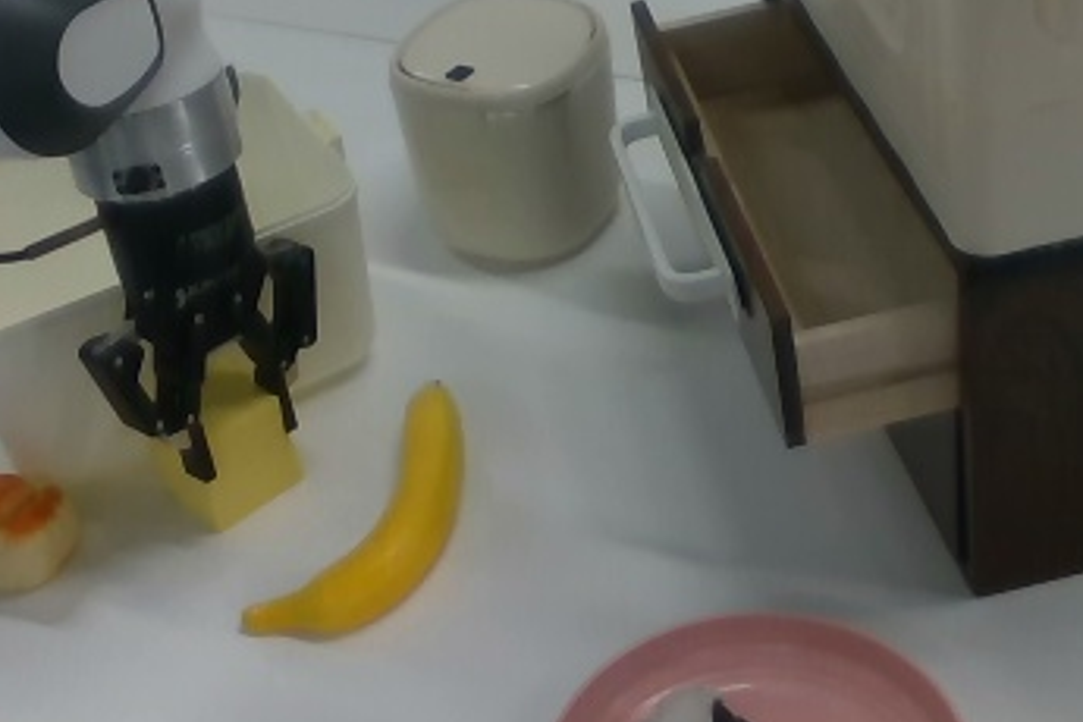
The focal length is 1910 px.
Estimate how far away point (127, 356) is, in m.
0.986
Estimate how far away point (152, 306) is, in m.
0.993
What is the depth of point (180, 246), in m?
0.972
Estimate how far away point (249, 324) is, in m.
1.032
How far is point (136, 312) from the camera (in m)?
1.004
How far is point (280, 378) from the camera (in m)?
1.062
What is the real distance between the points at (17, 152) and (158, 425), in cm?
21.2
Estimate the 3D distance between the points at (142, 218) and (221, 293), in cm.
7.6
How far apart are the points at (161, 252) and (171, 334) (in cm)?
5.4
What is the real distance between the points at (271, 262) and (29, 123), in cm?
23.2
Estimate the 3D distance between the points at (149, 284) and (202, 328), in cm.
4.1
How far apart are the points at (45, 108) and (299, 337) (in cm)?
26.6
